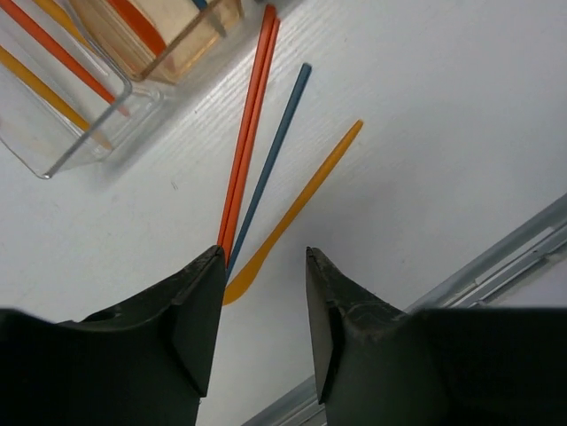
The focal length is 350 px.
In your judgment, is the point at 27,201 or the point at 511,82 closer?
the point at 511,82

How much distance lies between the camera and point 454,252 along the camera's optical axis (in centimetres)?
28.0

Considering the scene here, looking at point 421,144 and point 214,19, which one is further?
point 421,144

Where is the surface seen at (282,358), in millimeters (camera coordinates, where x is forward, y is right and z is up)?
(307, 5, -125)

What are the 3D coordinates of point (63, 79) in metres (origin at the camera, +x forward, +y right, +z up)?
(0.241, -0.150, 0.096)

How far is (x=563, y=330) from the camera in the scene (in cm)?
3.3

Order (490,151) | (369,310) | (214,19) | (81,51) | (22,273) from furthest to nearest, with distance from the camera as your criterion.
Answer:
(22,273), (490,151), (81,51), (214,19), (369,310)

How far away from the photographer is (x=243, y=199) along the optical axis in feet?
0.894

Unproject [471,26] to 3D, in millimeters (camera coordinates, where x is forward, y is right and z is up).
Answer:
(239, 136, 132)

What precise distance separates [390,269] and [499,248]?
0.090 meters

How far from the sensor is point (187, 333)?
0.087 meters

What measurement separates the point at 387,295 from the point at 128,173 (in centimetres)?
23.1

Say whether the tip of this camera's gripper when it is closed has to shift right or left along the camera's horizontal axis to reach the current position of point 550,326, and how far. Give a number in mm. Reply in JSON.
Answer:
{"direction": "right", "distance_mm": 32}

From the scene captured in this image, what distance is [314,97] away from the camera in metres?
0.253

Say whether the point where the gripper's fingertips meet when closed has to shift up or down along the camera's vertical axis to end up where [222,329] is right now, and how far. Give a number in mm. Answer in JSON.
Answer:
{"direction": "down", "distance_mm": 81}

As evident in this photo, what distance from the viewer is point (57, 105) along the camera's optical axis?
0.236 metres

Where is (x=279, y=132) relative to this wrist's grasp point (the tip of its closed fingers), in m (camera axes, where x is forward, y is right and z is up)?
(0.108, 0.007, 0.079)

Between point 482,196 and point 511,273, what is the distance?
0.073 meters

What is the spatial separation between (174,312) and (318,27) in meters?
0.229

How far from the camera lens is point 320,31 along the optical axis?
24.2 cm

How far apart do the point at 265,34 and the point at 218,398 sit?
1.010 ft

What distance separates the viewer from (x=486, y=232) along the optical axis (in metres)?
0.276

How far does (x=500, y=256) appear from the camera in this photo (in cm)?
28.2

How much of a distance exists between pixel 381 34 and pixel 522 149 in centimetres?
13.7

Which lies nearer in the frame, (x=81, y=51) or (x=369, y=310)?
(x=369, y=310)

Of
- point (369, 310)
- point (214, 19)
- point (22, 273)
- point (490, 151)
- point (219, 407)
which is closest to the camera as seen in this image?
point (369, 310)

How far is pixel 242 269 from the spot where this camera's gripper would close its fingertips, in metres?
0.141
